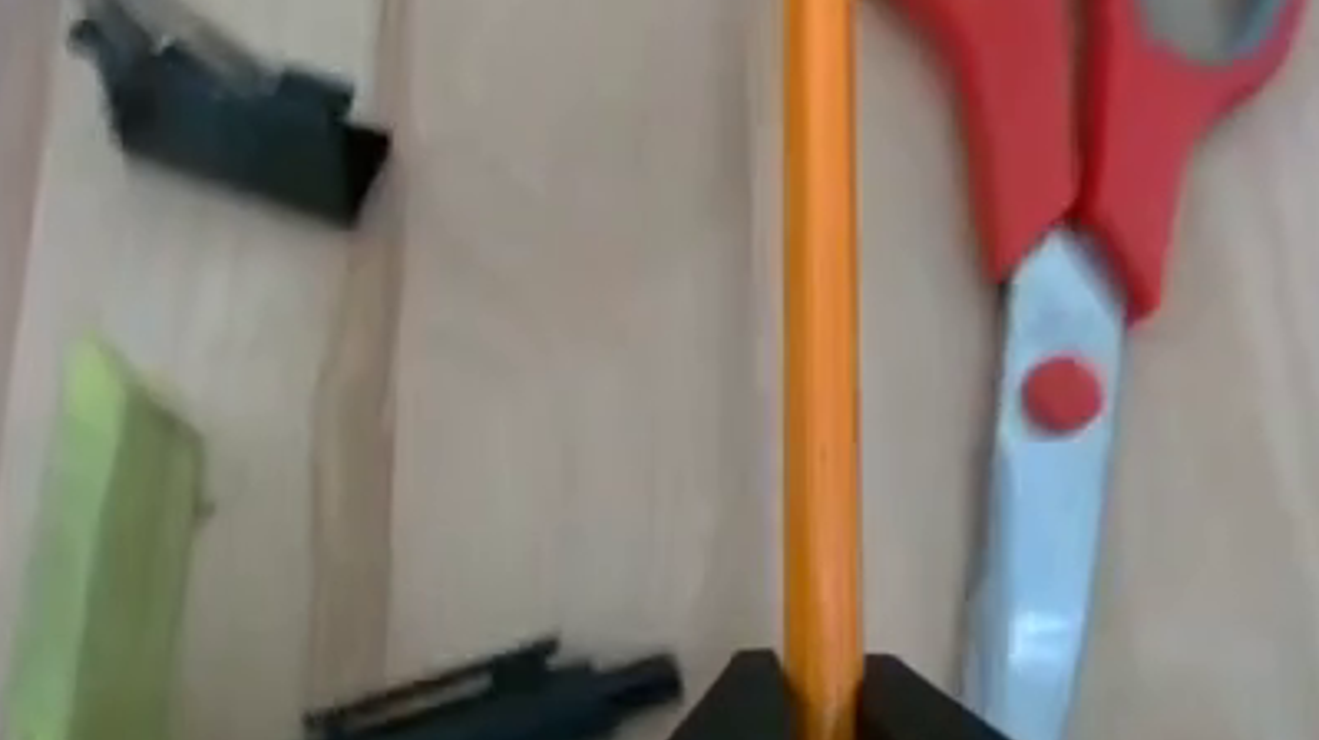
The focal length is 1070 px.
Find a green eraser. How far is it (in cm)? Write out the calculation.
Pixel: (97, 629)
Edges: (30, 563), (187, 583)
Span in the image = √((187 - 30)² + (583 - 563)²) = 158 px
True span ≈ 1.8 cm
Depth = focal length × true span / span in the image = 1070 × 1.8 / 158 = 12.2 cm
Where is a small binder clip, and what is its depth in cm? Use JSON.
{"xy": [236, 123], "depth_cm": 13.0}
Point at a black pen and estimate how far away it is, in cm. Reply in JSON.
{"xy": [517, 708], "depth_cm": 12.1}
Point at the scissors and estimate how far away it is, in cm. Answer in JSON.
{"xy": [1082, 140], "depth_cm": 14.7}
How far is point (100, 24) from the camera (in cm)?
12.6
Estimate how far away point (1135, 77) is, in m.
0.15
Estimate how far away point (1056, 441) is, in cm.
13.8
